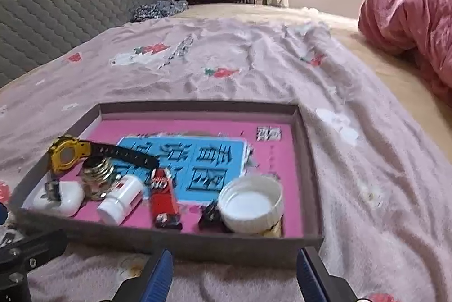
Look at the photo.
To place the tray at column 257, row 123 at the red lighter, the robot would have to move it horizontally to the left in the image.
Judged by distance to the camera, the red lighter versus the tray at column 257, row 123 is closer.
If the robot picked up the white lid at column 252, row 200, it would carry it to the red lighter by moving it to the left in the frame.
the depth move for the white lid to reach the tray at column 257, row 123, relative to the camera, is farther
The vertical direction in the picture that takes the red lighter to the tray at column 257, row 123 is up.
